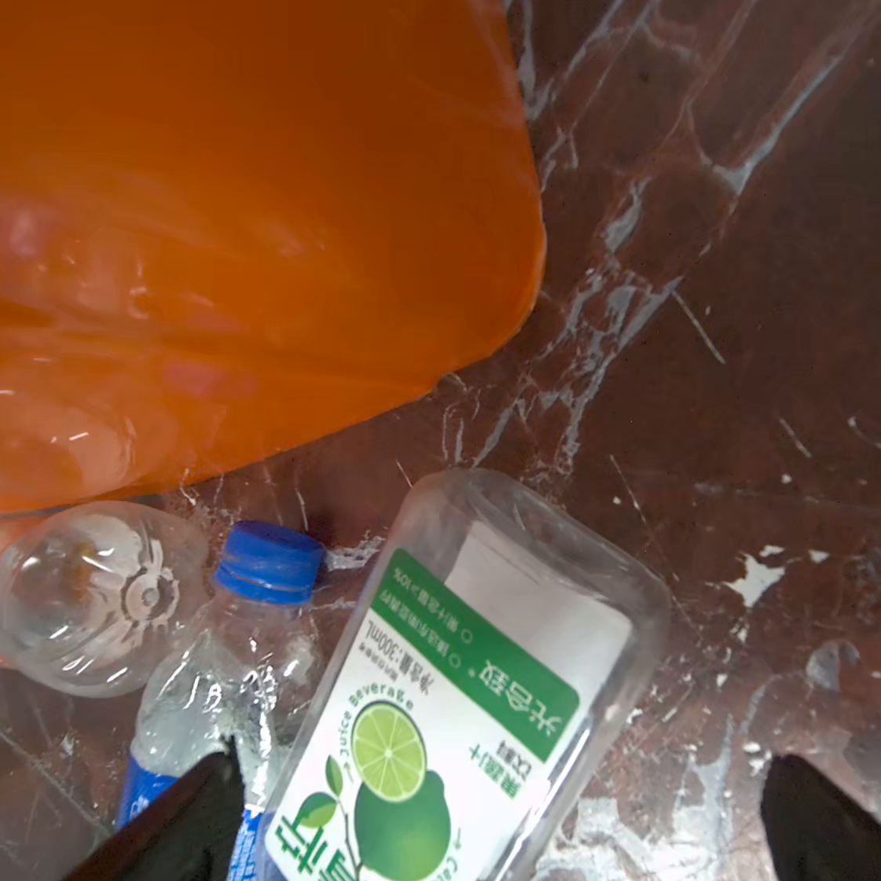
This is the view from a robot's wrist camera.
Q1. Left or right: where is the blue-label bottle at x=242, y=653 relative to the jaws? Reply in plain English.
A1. For the blue-label bottle at x=242, y=653, it's left.

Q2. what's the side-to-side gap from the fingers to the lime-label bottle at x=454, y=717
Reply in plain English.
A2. My estimate is 0.8 centimeters left.

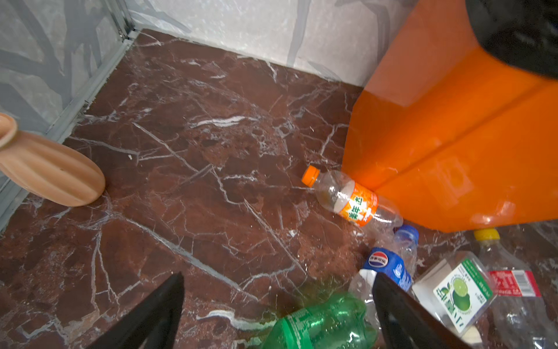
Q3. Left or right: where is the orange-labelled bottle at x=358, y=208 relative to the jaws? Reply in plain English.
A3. For the orange-labelled bottle at x=358, y=208, it's right.

